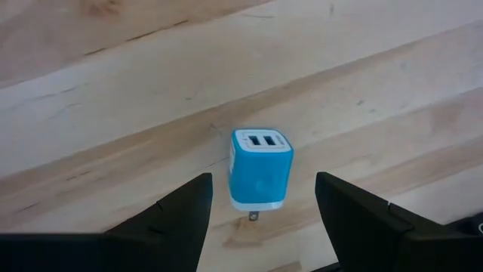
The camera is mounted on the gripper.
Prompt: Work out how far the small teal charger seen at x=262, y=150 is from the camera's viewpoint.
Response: Approx. 12.0 centimetres

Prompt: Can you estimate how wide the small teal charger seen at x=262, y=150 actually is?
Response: Approx. 3.1 centimetres

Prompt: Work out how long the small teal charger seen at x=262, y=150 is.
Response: Approx. 4.7 centimetres

